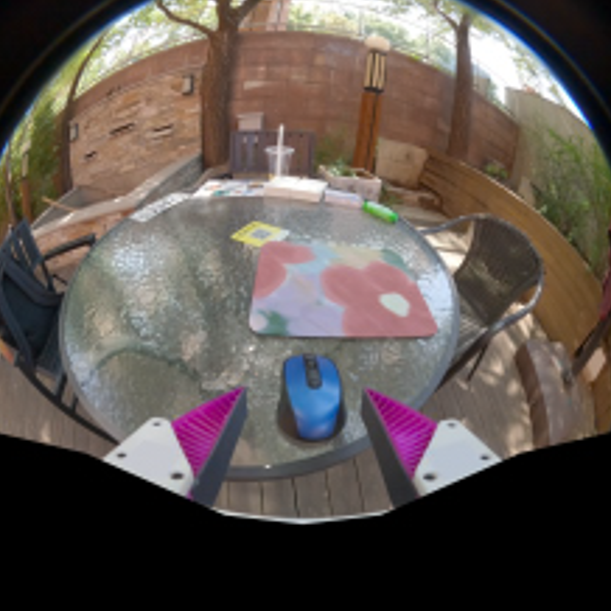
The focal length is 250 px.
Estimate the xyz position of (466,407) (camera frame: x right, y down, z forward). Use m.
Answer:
(0.805, 0.514, 0.943)

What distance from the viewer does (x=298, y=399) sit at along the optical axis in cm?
19.4

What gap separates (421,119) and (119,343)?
13.588ft

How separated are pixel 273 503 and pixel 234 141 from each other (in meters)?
1.675

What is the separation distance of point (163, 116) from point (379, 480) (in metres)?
4.006

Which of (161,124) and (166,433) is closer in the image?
(166,433)

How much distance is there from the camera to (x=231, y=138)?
106.4 centimetres

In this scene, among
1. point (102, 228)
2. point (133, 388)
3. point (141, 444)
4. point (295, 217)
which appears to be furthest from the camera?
point (102, 228)

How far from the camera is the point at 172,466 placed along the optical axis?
65 millimetres

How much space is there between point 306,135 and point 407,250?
1.060m

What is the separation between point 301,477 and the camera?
2.384ft

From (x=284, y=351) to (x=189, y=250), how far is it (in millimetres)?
265

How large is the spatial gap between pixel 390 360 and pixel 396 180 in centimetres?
373.3

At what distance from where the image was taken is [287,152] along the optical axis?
623 millimetres

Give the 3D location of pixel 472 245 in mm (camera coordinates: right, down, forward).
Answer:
(736, -262, 871)

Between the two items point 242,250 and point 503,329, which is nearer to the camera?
point 242,250

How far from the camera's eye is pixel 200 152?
2504 mm

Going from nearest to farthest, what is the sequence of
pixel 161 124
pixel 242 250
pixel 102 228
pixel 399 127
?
pixel 242 250 < pixel 102 228 < pixel 161 124 < pixel 399 127

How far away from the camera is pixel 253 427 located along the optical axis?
203 millimetres

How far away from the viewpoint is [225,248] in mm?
404

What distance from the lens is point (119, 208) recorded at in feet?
4.170

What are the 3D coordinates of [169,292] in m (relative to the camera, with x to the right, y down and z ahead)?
(-0.196, -0.018, 0.315)
